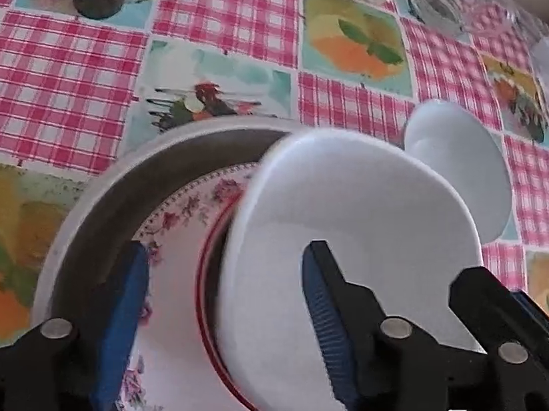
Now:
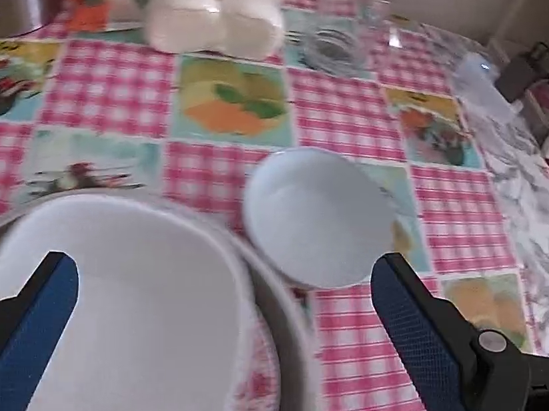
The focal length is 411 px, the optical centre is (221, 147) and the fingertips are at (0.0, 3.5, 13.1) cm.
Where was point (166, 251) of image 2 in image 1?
[409, 202]
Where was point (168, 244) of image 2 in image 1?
[414, 189]
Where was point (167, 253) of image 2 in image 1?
[408, 204]
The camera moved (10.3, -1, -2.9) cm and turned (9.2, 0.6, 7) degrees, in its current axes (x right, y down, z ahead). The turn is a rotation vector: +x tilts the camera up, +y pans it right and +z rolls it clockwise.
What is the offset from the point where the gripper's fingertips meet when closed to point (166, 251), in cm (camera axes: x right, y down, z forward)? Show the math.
Same point in image 1: (409, 202)
Lens distortion: large, but it has little effect on this depth
With the camera's turn undone = (409, 202) rotated by (-9.2, -0.6, -7) degrees = (419, 247)
Disparity in x = 419 - 166 = 253 px
Pixels from centre = 419 - 221 = 198 px
Depth = (focal length * move right - pixels from centre * move ahead) / disparity = (411 * 10.3 - 198 * (-2.9)) / 253 = (4233.3 - (-574.2)) / 253 = 4807.5 / 253 = 19.0 cm
Right of the camera: about -2.6 cm
Down from the camera: about 5.0 cm
Offset = (right, down, depth) - fingertips = (-2.6, 5.0, 19.0) - (0.0, 3.5, 13.1) = (-2.6, 1.5, 5.9) cm
Between the fingers? no
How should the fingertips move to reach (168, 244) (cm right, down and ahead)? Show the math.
Same point in image 1: (414, 189)
Lens distortion: large, but it has little effect on this depth
With the camera's turn undone = (414, 189) rotated by (-9.2, -0.6, -7) degrees = (421, 232)
Disparity in x = 421 - 168 = 253 px
Pixels from centre = 421 - 221 = 200 px
Depth = (focal length * move right - pixels from centre * move ahead) / disparity = (411 * 10.3 - 200 * (-2.9)) / 253 = (4233.3 - (-580)) / 253 = 4813.3 / 253 = 19.0 cm
Right of the camera = (x - centre x) * depth / focal length = (168 - 221) * 19.0 / 411 = -2.5 cm
Down from the camera = (y - centre y) * depth / focal length = (244 - 147) * 19.0 / 411 = 4.5 cm
Offset = (right, down, depth) - fingertips = (-2.5, 4.5, 19.0) - (0.0, 3.5, 13.1) = (-2.5, 1.0, 5.9) cm
Between the fingers? no
